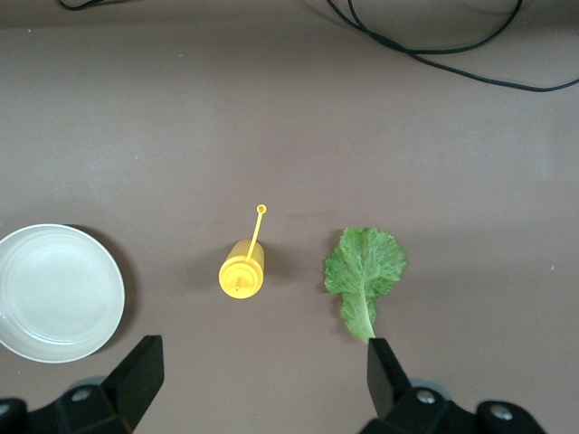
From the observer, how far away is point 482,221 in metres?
0.53

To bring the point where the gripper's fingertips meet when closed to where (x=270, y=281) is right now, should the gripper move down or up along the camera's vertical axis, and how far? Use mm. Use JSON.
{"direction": "down", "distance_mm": 34}

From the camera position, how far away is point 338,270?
521 mm

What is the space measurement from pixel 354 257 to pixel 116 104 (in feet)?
1.31

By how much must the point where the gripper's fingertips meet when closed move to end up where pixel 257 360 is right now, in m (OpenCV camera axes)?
(-0.042, 0.156, 0.368)

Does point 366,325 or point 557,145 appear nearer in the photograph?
point 366,325

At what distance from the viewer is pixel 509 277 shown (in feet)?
1.77

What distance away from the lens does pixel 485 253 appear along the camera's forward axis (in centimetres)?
53.5

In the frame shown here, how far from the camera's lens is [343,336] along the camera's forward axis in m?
0.54

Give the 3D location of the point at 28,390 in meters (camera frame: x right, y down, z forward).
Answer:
(-0.392, 0.256, 0.518)

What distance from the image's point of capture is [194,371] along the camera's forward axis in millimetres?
528

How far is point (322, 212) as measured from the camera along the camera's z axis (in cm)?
51.8

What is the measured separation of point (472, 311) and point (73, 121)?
65.5 centimetres

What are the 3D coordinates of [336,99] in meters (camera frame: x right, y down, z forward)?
(0.064, -0.172, 0.504)

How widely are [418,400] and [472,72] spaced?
1.773 feet

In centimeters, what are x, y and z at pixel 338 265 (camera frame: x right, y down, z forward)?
(7.0, 6.9, 52.1)

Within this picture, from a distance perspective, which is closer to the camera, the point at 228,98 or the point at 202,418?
the point at 228,98

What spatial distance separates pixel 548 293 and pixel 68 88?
0.78 m

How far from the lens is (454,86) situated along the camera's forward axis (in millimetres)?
511

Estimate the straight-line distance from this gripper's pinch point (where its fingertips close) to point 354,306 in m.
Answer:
0.36

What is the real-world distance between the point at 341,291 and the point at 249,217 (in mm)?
173

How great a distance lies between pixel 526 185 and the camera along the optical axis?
1.737 feet

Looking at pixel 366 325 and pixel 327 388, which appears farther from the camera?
pixel 327 388

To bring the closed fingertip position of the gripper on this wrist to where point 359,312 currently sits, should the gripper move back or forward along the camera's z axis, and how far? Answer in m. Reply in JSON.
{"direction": "forward", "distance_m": 0.338}

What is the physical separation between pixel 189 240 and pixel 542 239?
0.54 meters
